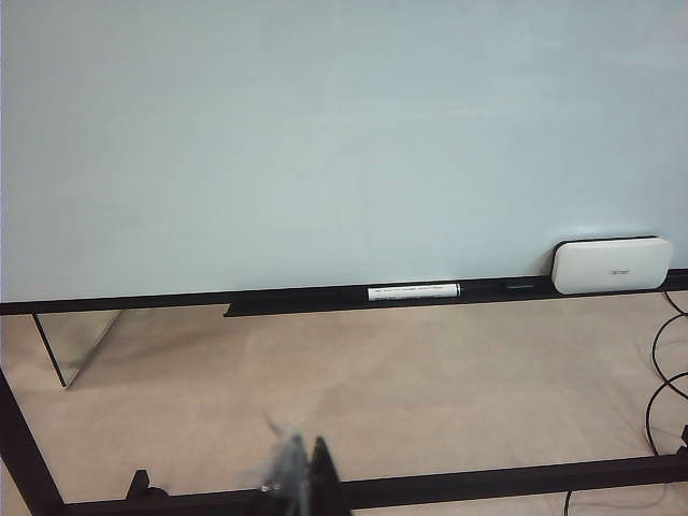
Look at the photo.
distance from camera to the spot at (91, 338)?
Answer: I'd estimate 173.6 centimeters.
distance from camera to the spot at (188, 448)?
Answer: I'd estimate 126.6 centimeters.
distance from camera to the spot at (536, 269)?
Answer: I'd estimate 58.0 centimeters.
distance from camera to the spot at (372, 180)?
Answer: I'd estimate 51.9 centimeters.
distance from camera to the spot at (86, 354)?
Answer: I'd estimate 165.2 centimeters.
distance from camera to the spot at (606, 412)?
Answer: I'd estimate 130.1 centimeters.
